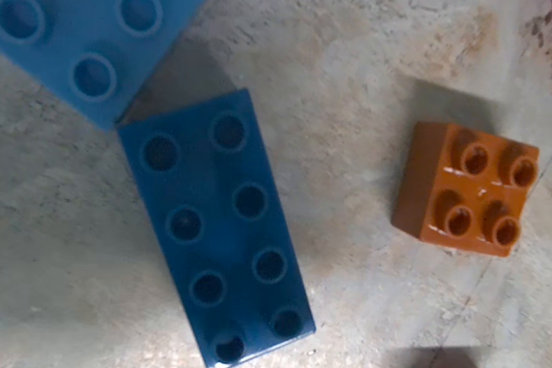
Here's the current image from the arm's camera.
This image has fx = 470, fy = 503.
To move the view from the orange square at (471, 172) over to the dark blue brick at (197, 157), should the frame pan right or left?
left
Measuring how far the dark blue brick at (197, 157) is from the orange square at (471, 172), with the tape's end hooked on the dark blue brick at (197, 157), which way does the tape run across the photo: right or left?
right
